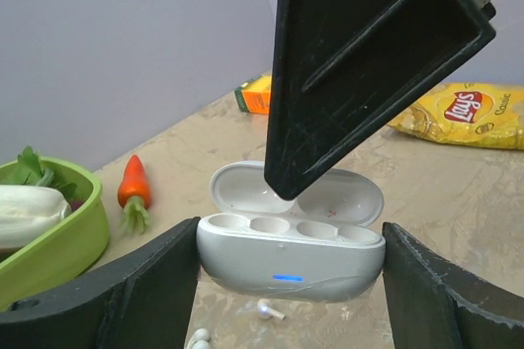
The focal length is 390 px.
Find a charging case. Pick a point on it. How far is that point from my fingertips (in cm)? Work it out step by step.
Where the fingertips would meet: at (291, 236), depth ≈ 14.8 cm
Charging case: at (305, 248), depth ≈ 12.6 cm
Ahead = object depth − fingertip depth = 12.6 − 14.8 = -2.2 cm
Right of the fingertips ≈ 0.6 cm
Down from the fingertips ≈ 0.1 cm
Distance = √(ahead² + right² + down²) = √((-2.2)² + 0.6² + 0.1²) = 2.3 cm
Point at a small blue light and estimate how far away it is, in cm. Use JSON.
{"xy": [277, 277], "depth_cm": 12.7}
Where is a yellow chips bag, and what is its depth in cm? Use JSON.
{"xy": [502, 117], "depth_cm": 51.2}
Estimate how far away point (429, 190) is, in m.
0.455
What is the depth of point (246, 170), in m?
0.147
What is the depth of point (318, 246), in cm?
12.6
